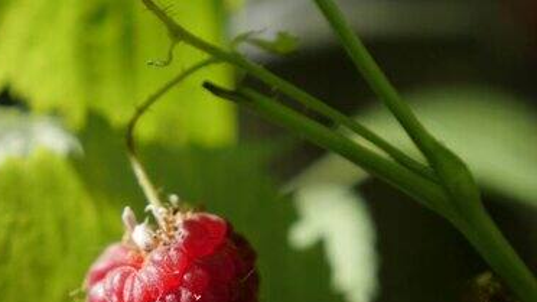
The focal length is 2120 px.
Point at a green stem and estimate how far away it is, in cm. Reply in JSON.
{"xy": [341, 146], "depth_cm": 17.6}
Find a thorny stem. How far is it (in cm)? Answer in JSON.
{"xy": [132, 136], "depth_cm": 20.3}
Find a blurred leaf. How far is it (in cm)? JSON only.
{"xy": [339, 240], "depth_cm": 29.0}
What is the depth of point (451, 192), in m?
0.177
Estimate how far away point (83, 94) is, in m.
0.239
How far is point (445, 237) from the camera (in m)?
0.318
